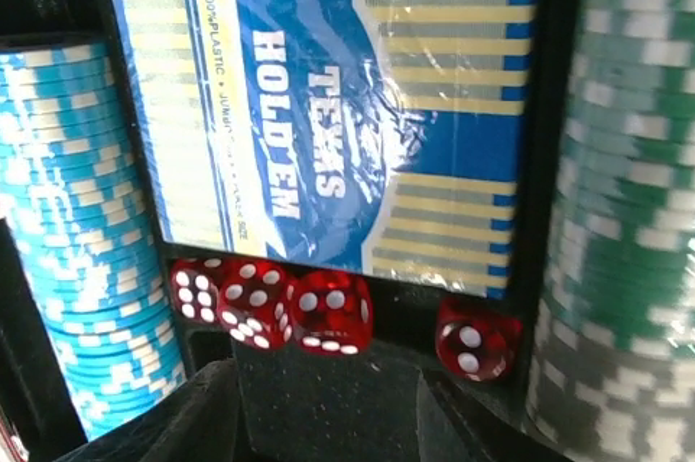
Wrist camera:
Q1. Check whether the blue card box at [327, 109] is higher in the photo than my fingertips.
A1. yes

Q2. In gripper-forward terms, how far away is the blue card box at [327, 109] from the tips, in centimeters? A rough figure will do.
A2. 3

